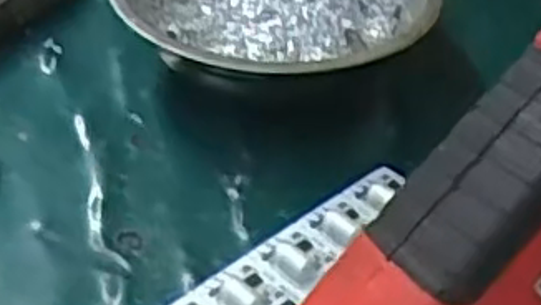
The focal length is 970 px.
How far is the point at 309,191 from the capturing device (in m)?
0.35

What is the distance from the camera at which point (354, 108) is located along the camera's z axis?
399 mm

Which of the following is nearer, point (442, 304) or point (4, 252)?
point (442, 304)

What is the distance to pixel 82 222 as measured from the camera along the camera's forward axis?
33.0 cm

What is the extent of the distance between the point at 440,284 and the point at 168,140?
23.0 centimetres

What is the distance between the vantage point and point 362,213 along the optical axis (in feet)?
1.11

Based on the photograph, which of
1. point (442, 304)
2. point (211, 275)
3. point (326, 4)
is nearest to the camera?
point (442, 304)

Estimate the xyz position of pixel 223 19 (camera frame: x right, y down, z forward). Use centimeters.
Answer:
(-2.0, -5.7, 41.2)

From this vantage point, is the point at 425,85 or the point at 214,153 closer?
the point at 214,153

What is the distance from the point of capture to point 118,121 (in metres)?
0.38

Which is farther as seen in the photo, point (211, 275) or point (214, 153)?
point (214, 153)

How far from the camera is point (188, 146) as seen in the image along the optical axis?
1.200 ft

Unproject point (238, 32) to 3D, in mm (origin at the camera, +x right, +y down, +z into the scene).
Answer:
(-13, -50, 402)

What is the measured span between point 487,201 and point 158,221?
0.20 meters

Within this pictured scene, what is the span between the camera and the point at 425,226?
0.512ft

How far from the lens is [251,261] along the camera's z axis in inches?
12.47

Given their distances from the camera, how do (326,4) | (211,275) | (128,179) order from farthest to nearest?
1. (326,4)
2. (128,179)
3. (211,275)

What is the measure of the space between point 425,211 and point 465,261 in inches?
0.46

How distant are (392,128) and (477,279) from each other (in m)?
0.26

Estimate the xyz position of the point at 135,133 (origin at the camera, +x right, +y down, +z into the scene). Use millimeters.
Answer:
(-51, -7, 371)

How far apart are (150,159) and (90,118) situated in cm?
3.5

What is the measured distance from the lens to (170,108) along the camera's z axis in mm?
383

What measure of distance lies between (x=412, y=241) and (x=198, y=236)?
0.587ft
